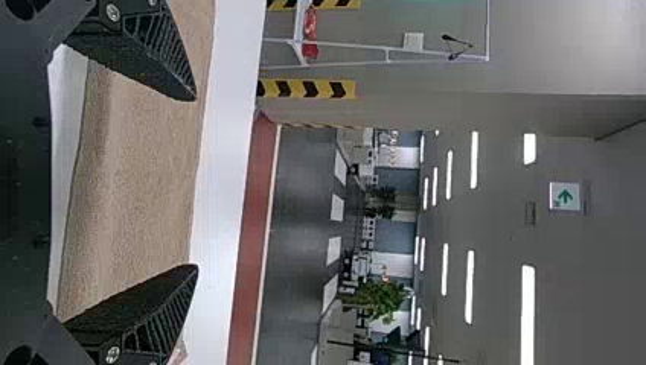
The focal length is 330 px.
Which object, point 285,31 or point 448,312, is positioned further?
point 448,312

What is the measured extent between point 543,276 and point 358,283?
6093mm

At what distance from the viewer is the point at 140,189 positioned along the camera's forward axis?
315 mm

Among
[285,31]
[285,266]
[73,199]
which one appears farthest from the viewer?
[285,266]

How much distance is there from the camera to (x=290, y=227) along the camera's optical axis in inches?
154.86

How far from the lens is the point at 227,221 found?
519 mm

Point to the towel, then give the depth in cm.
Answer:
(137, 183), 30.9 cm

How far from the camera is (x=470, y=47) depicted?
1938 millimetres

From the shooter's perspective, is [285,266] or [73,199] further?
[285,266]

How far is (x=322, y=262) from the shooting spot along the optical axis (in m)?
6.04

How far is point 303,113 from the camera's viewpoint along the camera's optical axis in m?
2.66

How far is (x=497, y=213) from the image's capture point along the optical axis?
4.78 m

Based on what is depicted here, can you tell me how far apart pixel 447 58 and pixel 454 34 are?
0.531 ft

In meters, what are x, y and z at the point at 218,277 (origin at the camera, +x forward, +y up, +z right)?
(0.501, -0.147, -0.166)

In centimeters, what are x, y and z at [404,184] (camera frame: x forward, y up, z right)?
(1029.3, -11.3, 237.9)

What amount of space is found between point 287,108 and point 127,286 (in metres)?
2.38

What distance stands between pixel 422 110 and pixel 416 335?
16.580 ft

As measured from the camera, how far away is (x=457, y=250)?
7001mm
